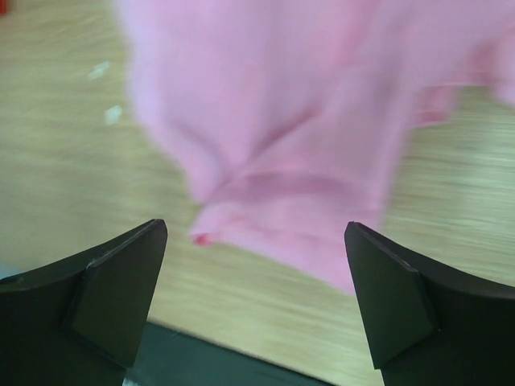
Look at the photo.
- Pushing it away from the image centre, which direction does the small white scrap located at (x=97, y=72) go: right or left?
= left
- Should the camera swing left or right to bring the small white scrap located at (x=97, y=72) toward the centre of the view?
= left
